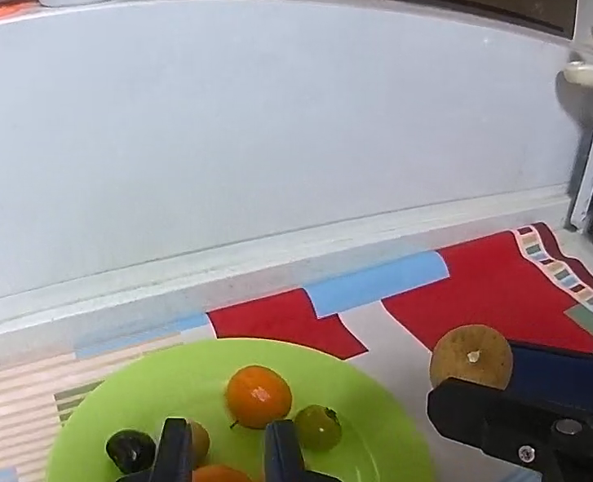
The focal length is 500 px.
Please tell me whether the surface at x=563, y=392 or the surface at x=381, y=373 is farther from the camera. The surface at x=381, y=373
How much deeper does the surface at x=358, y=143 sit in the image than the surface at x=210, y=476? In cm, please. ~18 cm
Depth reading at the surface at x=484, y=438? In cm, please. ~12 cm
Report the depth value at the surface at x=372, y=146. In cm, please. ~42 cm
